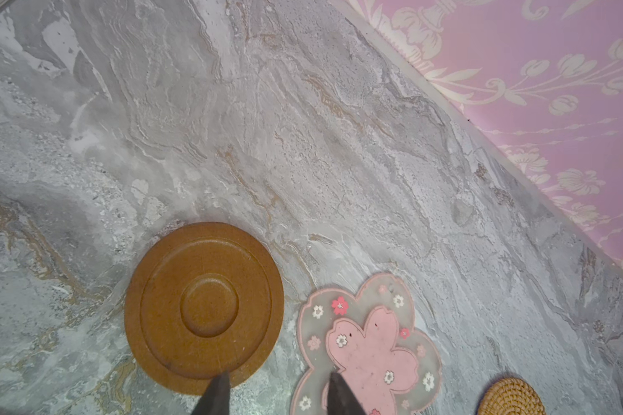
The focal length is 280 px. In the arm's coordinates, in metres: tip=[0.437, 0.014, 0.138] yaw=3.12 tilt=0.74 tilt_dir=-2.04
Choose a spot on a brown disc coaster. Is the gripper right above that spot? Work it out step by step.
Brown disc coaster: at (204, 298)
Where the gripper would land: (218, 333)
Error right in the image ≈ -0.010 m
Error up in the image ≈ 0.022 m
Image right, in the arm's axes = (cos(yaw), sin(yaw)) = (cos(3.12), sin(3.12)) = (-1.000, 0.022)
Image up, in the arm's axes = (-sin(yaw), cos(yaw)) = (-0.022, -1.000)
Move = error right × image right + error up × image up = -0.010 × (-1.000, 0.022) + 0.022 × (-0.022, -1.000) = (0.010, -0.022) m
New position = tip + move = (0.437, 0.014) + (0.010, -0.022) = (0.447, -0.008) m
Distance to move = √(0.010² + (-0.022)²) = 0.024 m
Lined up (within 0.02 m)? 0.024 ≥ 0.02, so no
